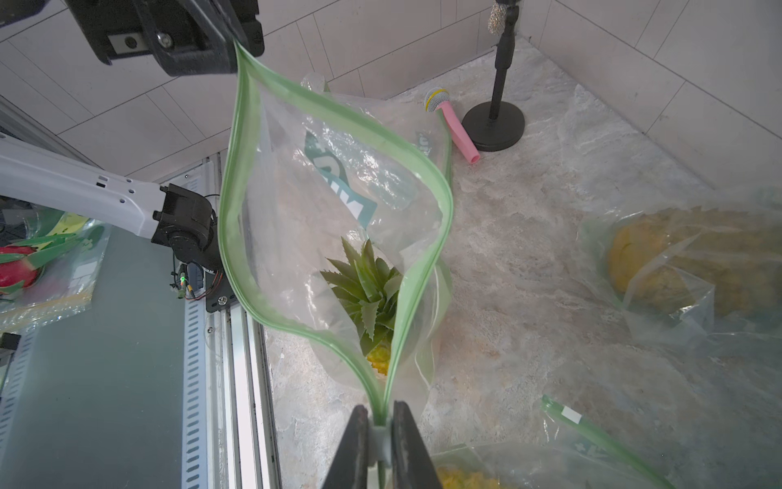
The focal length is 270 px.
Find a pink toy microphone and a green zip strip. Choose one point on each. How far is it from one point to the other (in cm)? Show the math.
Pink toy microphone: pixel (438, 97), depth ≈ 54.5 cm
Green zip strip: pixel (552, 408), depth ≈ 32.9 cm
Gap in the image plane ≈ 47.5 cm
Depth gap = 54.5 − 32.9 = 21.6 cm
Straight-line distance = √(gap in the image plane² + depth gap²) = √(47.5² + 21.6²) = 52.2 cm
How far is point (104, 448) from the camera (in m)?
0.435
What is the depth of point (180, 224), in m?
0.409
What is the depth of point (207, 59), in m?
0.159
